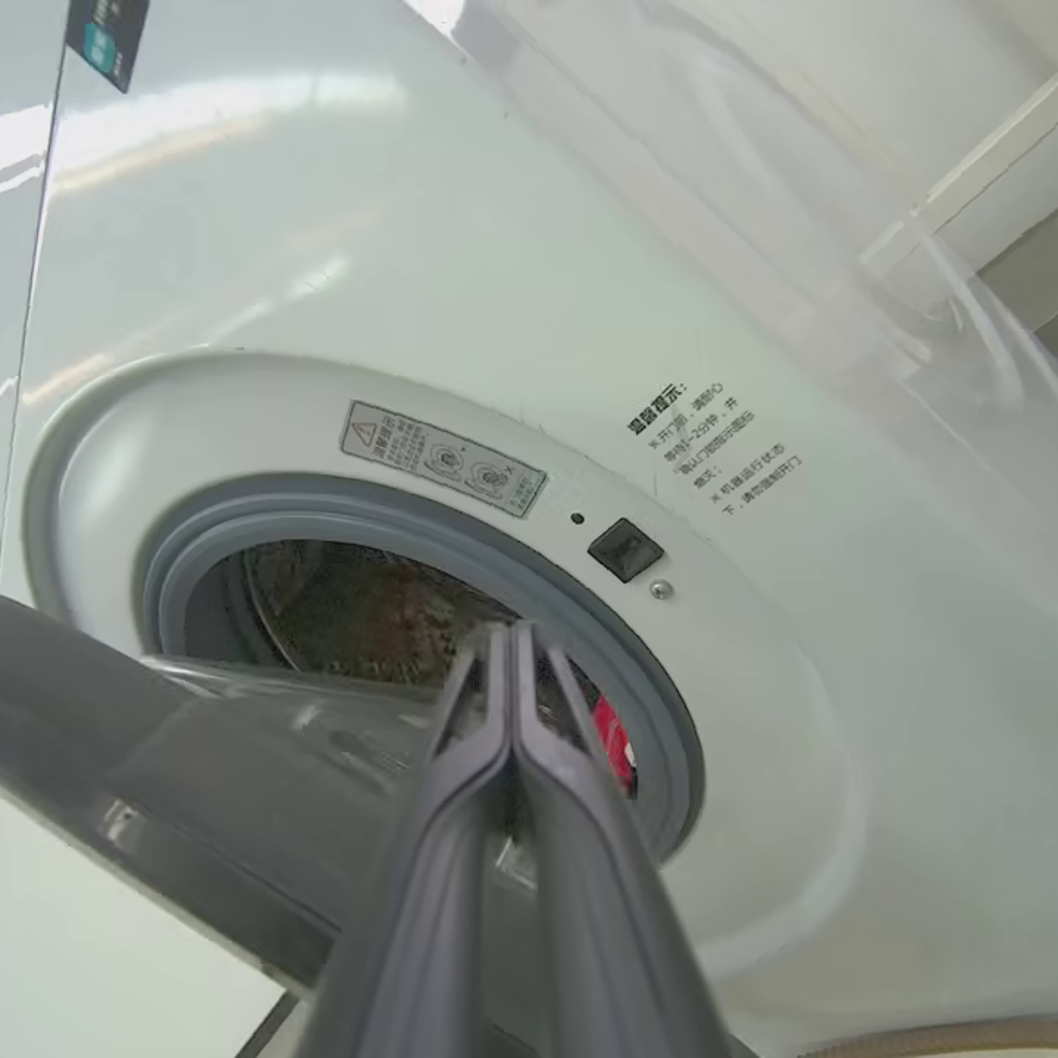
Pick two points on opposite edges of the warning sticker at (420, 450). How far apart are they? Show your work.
Actual size ~ 7.4 cm
Endpoints: (345, 423), (537, 494)
Size in the image = sqrt((537 - 345)**2 + (494 - 423)**2) = 205 px
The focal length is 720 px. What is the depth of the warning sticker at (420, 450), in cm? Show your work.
Depth = focal length * actual size / size in the image = 720 * 7.4 / 205 = 26.0 cm
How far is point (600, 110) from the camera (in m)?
0.193
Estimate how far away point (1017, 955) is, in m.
0.312
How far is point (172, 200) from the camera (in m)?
0.211
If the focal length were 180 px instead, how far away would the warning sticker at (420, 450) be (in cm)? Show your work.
Depth = focal length * actual size / size in the image = 180 * 7.4 / 205 = 6.5 cm
